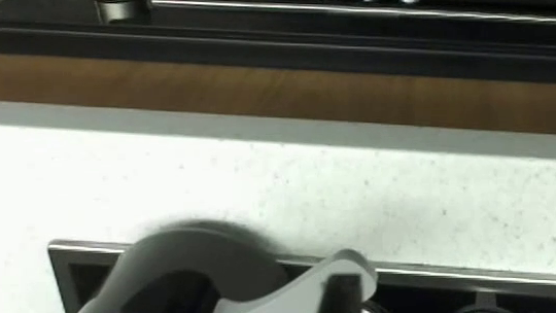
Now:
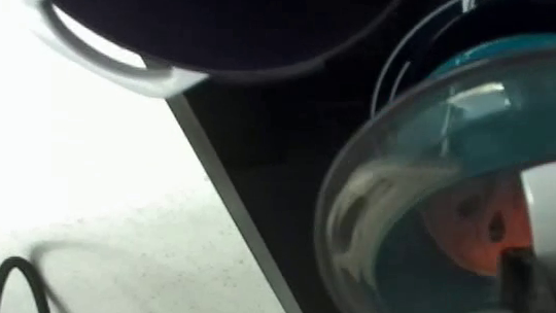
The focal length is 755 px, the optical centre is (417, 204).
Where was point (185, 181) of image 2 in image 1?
out of view
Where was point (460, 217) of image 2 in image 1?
out of view
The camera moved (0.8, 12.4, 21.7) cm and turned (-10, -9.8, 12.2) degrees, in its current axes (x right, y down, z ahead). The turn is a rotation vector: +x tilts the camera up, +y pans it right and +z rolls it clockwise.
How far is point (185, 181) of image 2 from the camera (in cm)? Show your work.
Match in image 1: out of view, so can't triangulate
Depth by eye ≈ 35.1 cm
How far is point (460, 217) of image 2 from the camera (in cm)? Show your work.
Match in image 1: out of view, so can't triangulate
Depth by eye ≈ 18.7 cm
